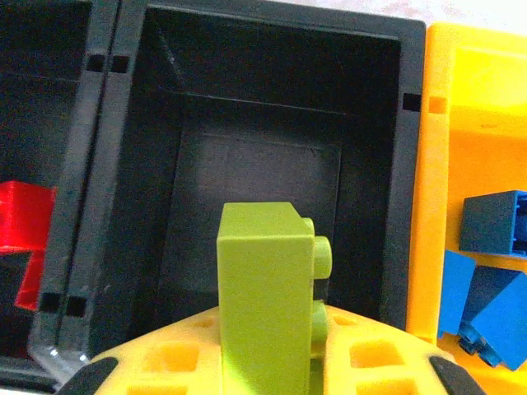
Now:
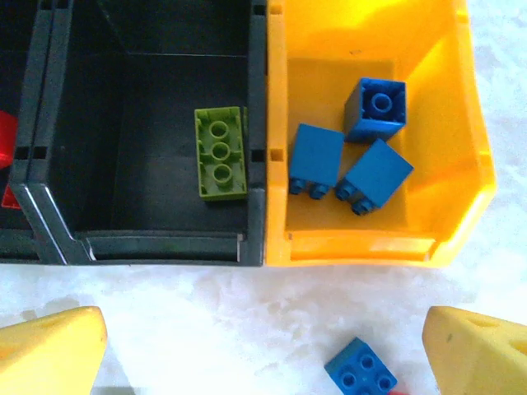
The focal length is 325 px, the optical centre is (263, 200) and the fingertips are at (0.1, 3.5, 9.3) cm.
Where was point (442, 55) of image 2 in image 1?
out of view
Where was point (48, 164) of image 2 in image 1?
[88, 326]
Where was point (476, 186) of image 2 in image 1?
out of view
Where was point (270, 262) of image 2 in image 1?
out of view
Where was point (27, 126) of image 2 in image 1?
[59, 261]
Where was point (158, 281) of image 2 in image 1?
out of view
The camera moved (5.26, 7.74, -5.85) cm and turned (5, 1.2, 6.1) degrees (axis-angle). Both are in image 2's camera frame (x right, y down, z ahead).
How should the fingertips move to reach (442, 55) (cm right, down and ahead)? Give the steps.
Match in image 1: out of view, so can't triangulate
Estimated depth: about 20.4 cm
Right of the camera: about 11.4 cm
Down from the camera: about -9.3 cm
From the fingertips = (right, down, depth) - fingertips = (11.4, -9.3, 20.4) - (0.1, 3.5, 9.3) = (11.3, -12.8, 11.1) cm
Between the fingers? no
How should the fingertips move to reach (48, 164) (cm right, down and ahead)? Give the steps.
Match in image 1: (88, 326)
Lens distortion: small
Corrected for the turn = (88, 326) rotated by (-5, -1.2, -6.1) degrees = (88, 381)
Disparity in y = 381 - 164 = 217 px
Pixels from centre = 381 - 200 = 181 px
Depth = (focal length * move down - pixels from centre * move ahead) / disparity = (325 * 7.74 - 181 * (-5.85)) / 217 = (2515.5 - (-1058.85)) / 217 = 3574.35 / 217 = 16.5 cm
Right of the camera: about -11.1 cm
Down from the camera: about -1.9 cm
From the fingertips = (right, down, depth) - fingertips = (-11.1, -1.9, 16.5) - (0.1, 3.5, 9.3) = (-11.2, -5.4, 7.2) cm
Between the fingers? no
